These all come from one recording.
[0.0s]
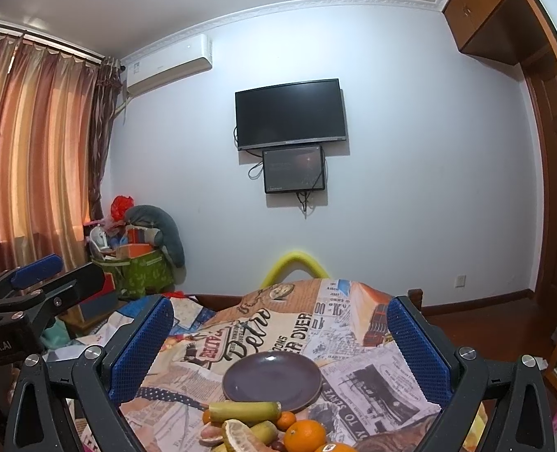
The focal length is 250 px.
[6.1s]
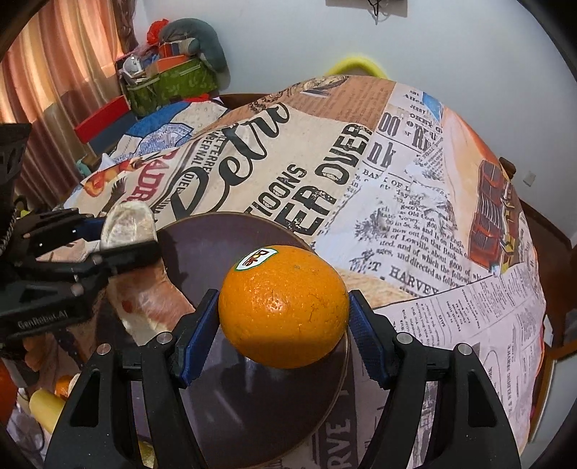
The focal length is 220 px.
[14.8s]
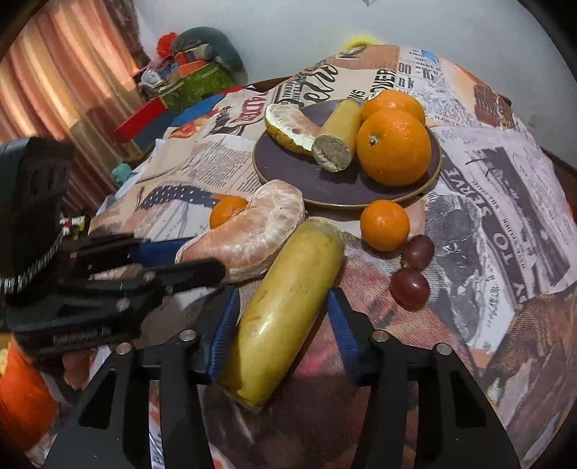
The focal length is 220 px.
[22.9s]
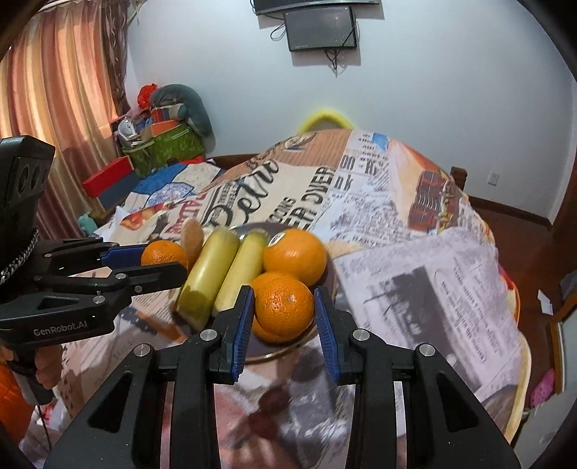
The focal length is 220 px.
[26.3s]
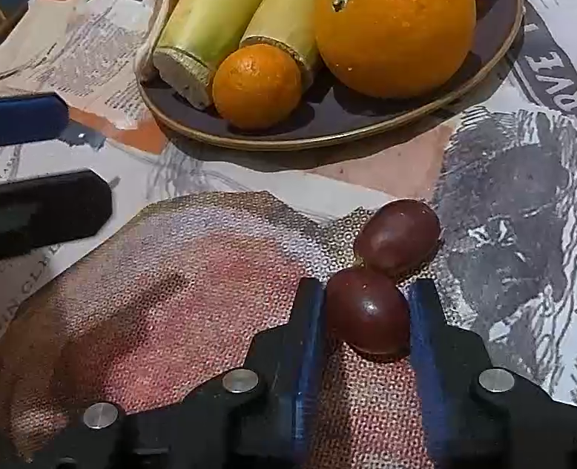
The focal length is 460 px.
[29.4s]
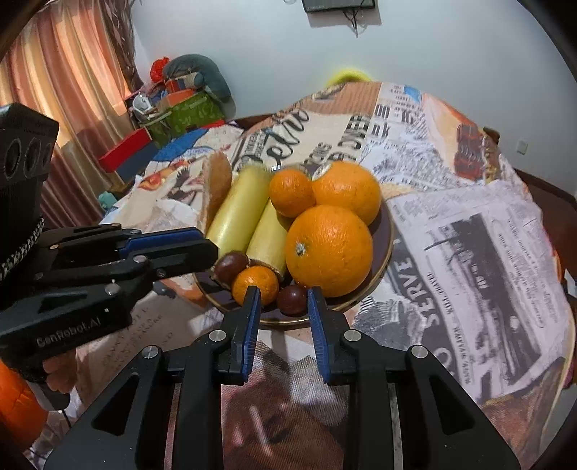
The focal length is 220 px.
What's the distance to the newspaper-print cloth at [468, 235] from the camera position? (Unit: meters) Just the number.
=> 0.16
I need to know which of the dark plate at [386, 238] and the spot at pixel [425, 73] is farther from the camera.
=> spot at pixel [425, 73]
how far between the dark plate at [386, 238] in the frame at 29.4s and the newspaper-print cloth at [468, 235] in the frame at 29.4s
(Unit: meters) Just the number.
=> 0.10
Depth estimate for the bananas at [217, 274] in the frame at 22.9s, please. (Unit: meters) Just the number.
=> 0.22
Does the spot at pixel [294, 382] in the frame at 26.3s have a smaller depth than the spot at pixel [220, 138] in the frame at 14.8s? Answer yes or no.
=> yes
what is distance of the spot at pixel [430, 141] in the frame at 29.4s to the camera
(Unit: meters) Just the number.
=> 0.30
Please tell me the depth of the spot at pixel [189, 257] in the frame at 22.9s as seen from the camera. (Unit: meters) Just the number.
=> 0.22
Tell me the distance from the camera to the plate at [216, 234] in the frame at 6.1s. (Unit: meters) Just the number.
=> 0.18
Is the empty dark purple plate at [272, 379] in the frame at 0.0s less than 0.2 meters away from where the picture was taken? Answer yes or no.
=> no
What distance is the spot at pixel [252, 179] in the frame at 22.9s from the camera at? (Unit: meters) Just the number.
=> 0.45
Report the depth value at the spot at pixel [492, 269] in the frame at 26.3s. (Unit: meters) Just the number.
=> 0.12
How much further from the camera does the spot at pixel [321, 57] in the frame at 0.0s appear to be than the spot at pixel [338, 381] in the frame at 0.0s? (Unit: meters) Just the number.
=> 1.10
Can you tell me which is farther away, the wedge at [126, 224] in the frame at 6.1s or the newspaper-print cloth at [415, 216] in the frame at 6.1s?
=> newspaper-print cloth
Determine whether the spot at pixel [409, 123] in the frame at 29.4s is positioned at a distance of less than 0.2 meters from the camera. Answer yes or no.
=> no
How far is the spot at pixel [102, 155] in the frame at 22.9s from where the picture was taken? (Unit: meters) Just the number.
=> 1.23
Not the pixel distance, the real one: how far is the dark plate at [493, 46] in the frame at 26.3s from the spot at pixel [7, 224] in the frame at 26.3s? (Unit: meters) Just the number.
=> 0.17
